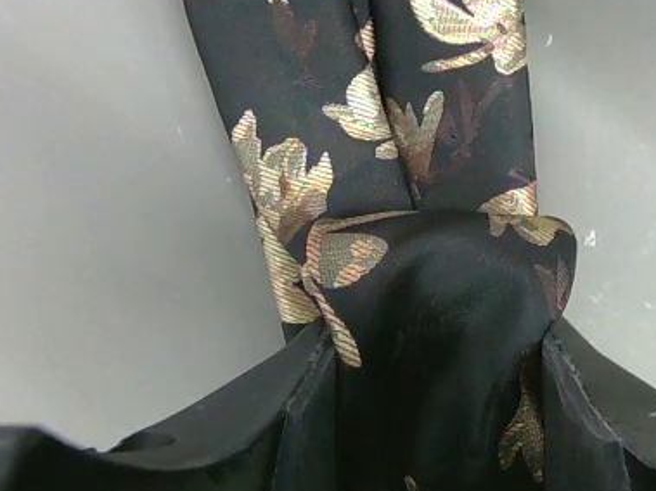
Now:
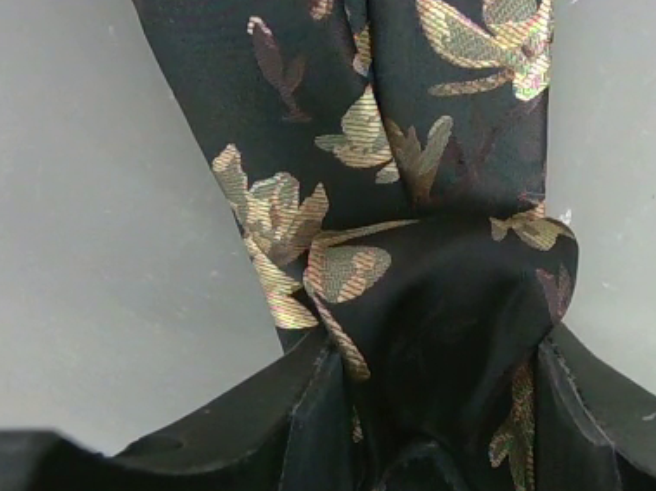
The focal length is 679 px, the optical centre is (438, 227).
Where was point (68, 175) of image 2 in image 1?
[132, 247]
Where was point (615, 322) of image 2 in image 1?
out of view
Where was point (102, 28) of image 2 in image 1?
[163, 106]
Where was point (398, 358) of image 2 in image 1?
moved
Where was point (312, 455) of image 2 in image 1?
on the gripper
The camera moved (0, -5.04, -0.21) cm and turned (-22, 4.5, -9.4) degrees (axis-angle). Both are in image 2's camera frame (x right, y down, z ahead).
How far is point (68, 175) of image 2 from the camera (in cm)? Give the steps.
In image 1: (132, 247)
Lens distortion: small
With the camera's turn undone = (132, 247) rotated by (22, -4.5, 9.4) degrees = (60, -92)
Disparity in y = -92 - 175 = -267 px
Pixels from centre = -92 - 227 = -319 px
Depth = (focal length × move down - pixels from centre × move ahead) / disparity = (679 × (-5.04) - (-319) × (-0.21)) / (-267) = (-3422.16 - 66.99) / (-267) = -3489.15 / (-267) = 13.1 cm
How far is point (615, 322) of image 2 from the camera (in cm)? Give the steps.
In image 1: out of view, so can't triangulate
Depth by eye ≈ 15.8 cm
